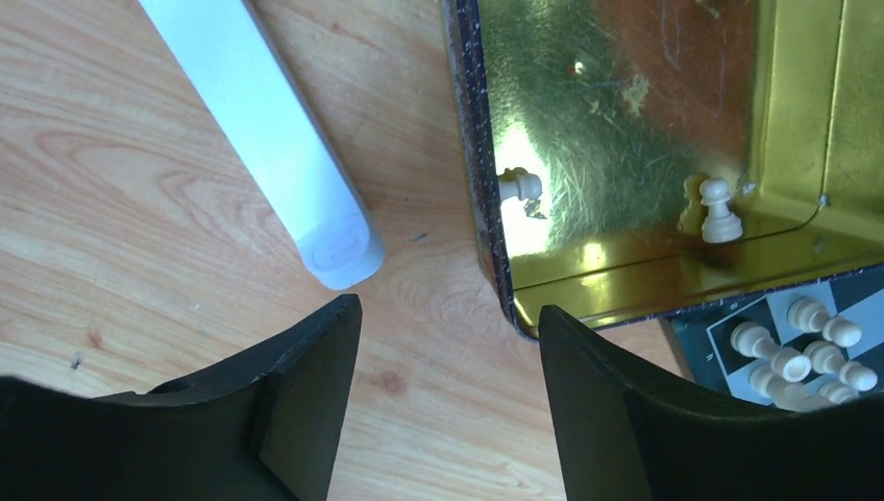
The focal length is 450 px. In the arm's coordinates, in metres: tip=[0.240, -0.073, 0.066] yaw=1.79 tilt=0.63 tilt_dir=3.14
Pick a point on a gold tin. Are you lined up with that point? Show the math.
Gold tin: pixel (625, 105)
Spot straight below the gripper: (429, 262)
Offset right in the picture ≈ 0.084 m
Offset up in the picture ≈ 0.069 m
Picture right, in the arm's axes = (cos(yaw), sin(yaw)) = (cos(1.79), sin(1.79)) = (-0.217, 0.976)
Picture up, in the arm's axes = (-sin(yaw), cos(yaw)) = (-0.976, -0.217)
Move = offset right × picture right + offset up × picture up = 0.084 × (-0.217, 0.976) + 0.069 × (-0.976, -0.217) = (-0.086, 0.067) m
Target = tip + move = (0.240, -0.073) + (-0.086, 0.067) = (0.154, -0.006) m
Distance to move = √((-0.086)² + 0.067²) = 0.109 m
Lined up (within 0.02 m)? 0.109 ≥ 0.02, so no
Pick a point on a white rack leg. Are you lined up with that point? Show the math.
White rack leg: pixel (271, 136)
Spot straight below the gripper: (429, 262)
Offset right in the picture ≈ -0.059 m
Offset up in the picture ≈ 0.055 m
Picture right, in the arm's axes = (cos(yaw), sin(yaw)) = (cos(1.79), sin(1.79)) = (-0.217, 0.976)
Picture up, in the arm's axes = (-sin(yaw), cos(yaw)) = (-0.976, -0.217)
Move = offset right × picture right + offset up × picture up = -0.059 × (-0.217, 0.976) + 0.055 × (-0.976, -0.217) = (-0.041, -0.070) m
Target = tip + move = (0.240, -0.073) + (-0.041, -0.070) = (0.199, -0.143) m
Distance to move = √((-0.041)² + (-0.070)²) = 0.081 m
Lined up (within 0.02 m)? 0.081 ≥ 0.02, so no
